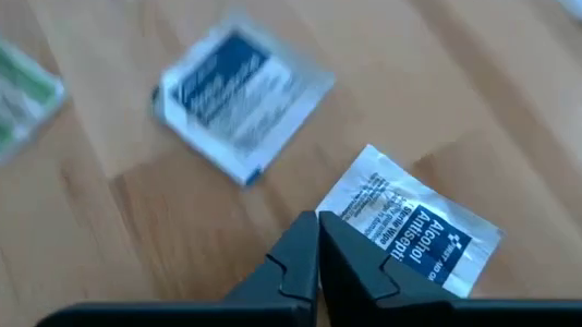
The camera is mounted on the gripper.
<question>Camera distance of the spot at pixel (57, 83)? Report lengths in centimetres.</question>
<answer>12.6 cm or so.</answer>
<question>Which is further off, the spot at pixel (351, 274) or the spot at pixel (211, 197)?</question>
<answer>Probably the spot at pixel (211, 197).</answer>
<question>Does the spot at pixel (364, 119) lie beyond 24 cm of the camera? (yes/no)</question>
<answer>no</answer>
<question>What's the camera's distance to the spot at pixel (501, 99)? Report lengths in centimetres.</question>
<answer>About 13.5 cm from the camera.</answer>
<question>Looking at this photo, what's the depth of the spot at pixel (274, 81)? Report lengths in centimetres.</question>
<answer>Estimated at 13.2 cm.</answer>
<question>camera to the spot at pixel (191, 152) distance pls
Report lengths in centimetres.</question>
<answer>Somewhere near 12.3 cm.</answer>
<question>how far away is the spot at pixel (364, 119) from the spot at pixel (274, 81)
Report lengths in centimetres.</question>
<answer>The distance is about 3.6 cm.</answer>
